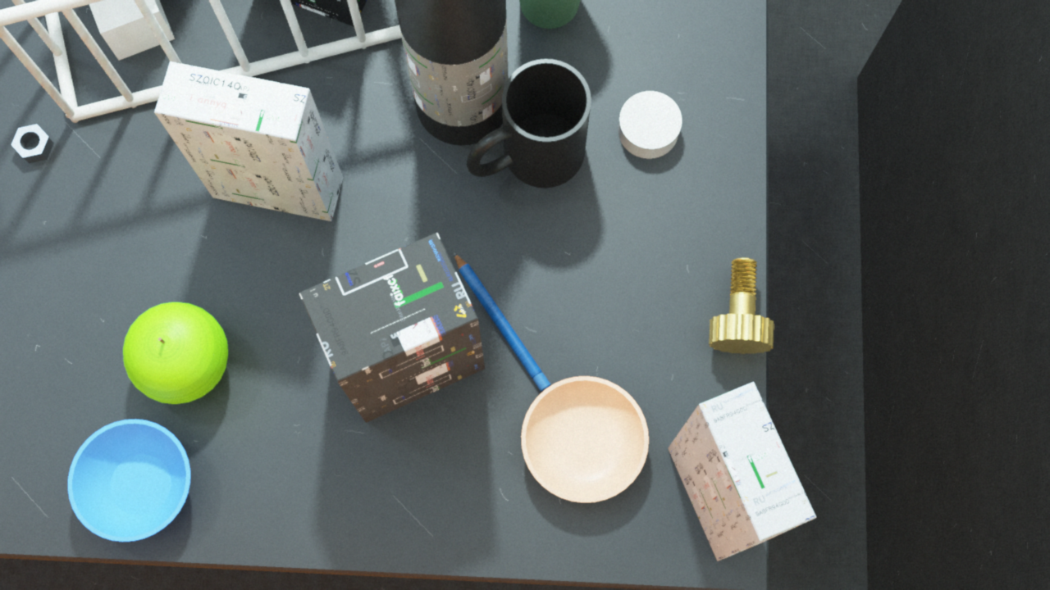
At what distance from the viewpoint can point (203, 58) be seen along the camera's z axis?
107.6cm

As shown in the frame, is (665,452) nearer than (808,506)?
No

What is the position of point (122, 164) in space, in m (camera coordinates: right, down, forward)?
(-0.323, -0.105, 1.051)

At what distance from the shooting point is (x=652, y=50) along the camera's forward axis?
3.535 ft

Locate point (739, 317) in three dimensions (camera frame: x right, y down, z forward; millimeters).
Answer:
(159, 17, 969)

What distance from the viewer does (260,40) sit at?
1.080m

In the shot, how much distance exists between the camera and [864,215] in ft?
6.549

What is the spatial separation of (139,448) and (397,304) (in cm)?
26.5

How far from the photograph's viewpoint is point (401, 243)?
1033 millimetres

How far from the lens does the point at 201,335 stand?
0.950m

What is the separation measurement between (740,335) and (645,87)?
0.765 ft

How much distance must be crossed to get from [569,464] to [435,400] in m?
0.113

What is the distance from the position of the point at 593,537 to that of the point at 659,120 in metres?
0.331

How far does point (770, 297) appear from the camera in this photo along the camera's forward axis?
6.524 feet

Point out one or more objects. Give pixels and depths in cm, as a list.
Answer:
- nut [28,135]: 105.0 cm
- box [738,473]: 80.2 cm

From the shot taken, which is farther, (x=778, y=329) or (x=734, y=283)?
(x=778, y=329)

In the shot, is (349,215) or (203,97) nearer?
(203,97)

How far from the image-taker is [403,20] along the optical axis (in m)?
0.882
